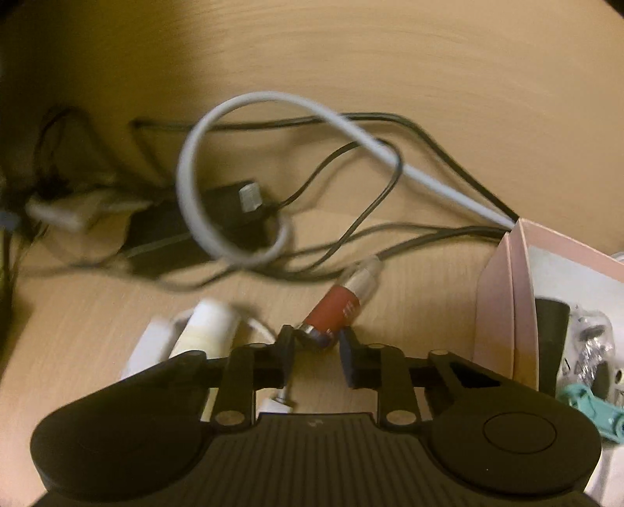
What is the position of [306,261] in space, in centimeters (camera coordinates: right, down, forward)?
(-0.7, -0.2, 20.3)

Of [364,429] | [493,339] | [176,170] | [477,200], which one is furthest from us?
[176,170]

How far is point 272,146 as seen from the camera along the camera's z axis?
206mm

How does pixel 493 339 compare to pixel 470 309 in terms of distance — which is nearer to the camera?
pixel 493 339

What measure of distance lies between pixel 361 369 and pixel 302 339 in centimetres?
7.3

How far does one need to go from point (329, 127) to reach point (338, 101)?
2.1 centimetres

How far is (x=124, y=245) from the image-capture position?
7.28 inches

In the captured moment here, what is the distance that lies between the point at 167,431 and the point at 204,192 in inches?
7.53

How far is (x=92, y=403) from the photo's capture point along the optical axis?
49 mm

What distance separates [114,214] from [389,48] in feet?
0.950

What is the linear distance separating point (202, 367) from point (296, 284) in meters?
0.120

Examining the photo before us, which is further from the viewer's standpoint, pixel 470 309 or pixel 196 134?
pixel 470 309

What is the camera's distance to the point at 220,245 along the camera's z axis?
0.154 m

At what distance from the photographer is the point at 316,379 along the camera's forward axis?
15.4 centimetres

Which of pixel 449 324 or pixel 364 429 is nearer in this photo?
pixel 364 429

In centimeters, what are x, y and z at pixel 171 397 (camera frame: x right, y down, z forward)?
(-3.6, 3.3, 6.0)

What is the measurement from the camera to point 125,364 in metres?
0.155

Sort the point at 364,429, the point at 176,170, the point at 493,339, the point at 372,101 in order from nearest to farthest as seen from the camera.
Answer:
the point at 364,429 → the point at 493,339 → the point at 372,101 → the point at 176,170

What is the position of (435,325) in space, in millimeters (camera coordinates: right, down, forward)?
(76, 39, 172)

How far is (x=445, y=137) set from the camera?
0.164m

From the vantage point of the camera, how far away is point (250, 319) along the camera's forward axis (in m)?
0.179

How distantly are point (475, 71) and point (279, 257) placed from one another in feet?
0.584

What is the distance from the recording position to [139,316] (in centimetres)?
17.8
